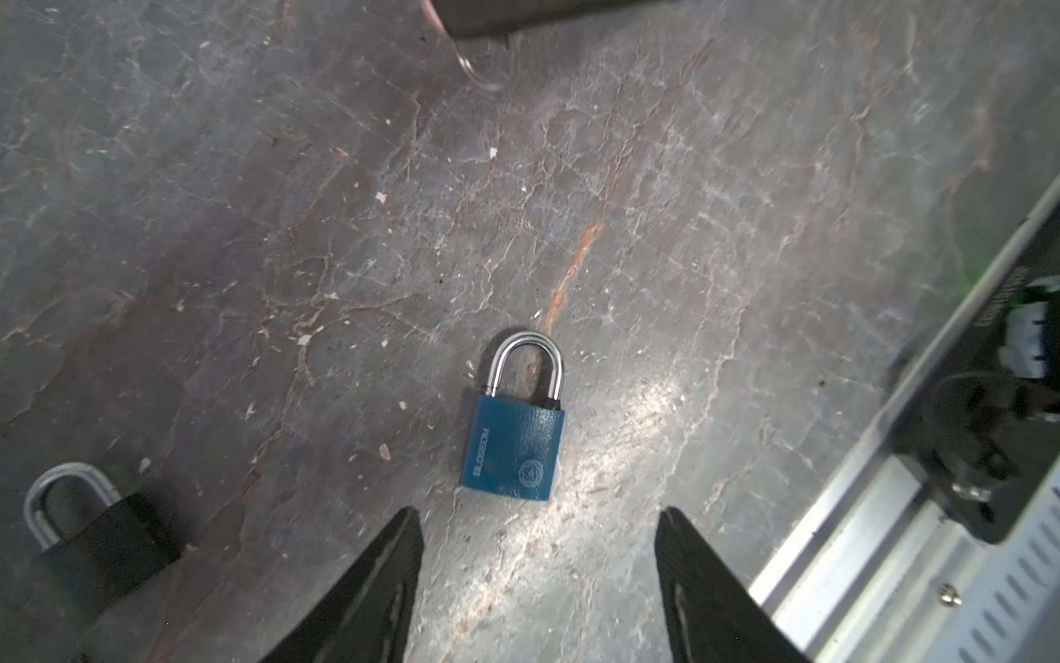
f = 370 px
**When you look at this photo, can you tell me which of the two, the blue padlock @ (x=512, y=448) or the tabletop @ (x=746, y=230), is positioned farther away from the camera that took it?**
The tabletop.

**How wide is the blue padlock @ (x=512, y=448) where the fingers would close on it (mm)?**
Approximately 36 millimeters.

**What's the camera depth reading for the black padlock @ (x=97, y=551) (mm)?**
Approximately 130 millimeters.

